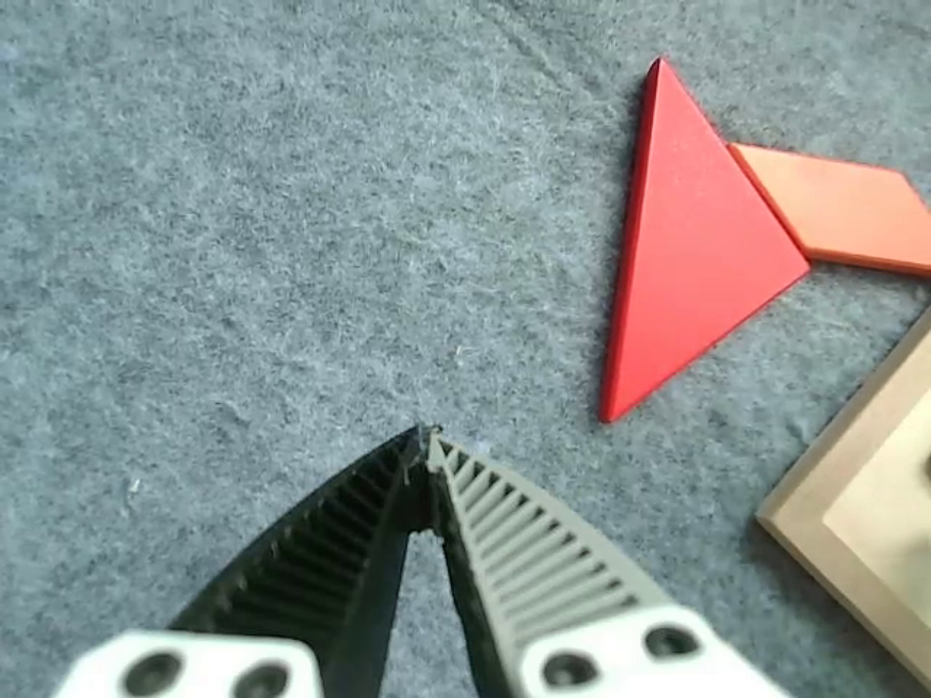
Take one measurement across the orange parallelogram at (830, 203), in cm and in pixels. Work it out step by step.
Physical span ~ 2.7 cm
Opposite edges: (821, 261), (838, 162)
Span in the image = sqrt((838 - 821)**2 + (261 - 162)**2) = 100 px
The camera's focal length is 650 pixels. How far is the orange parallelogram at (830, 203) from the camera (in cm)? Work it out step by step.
Depth = focal length * physical span / span in the image = 650 * 2.7 / 100 = 17.6 cm
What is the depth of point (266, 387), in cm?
16.2
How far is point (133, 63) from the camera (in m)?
0.166
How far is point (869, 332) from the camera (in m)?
0.179
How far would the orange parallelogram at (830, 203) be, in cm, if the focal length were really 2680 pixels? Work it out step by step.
Depth = focal length * physical span / span in the image = 2680 * 2.7 / 100 = 72.4 cm
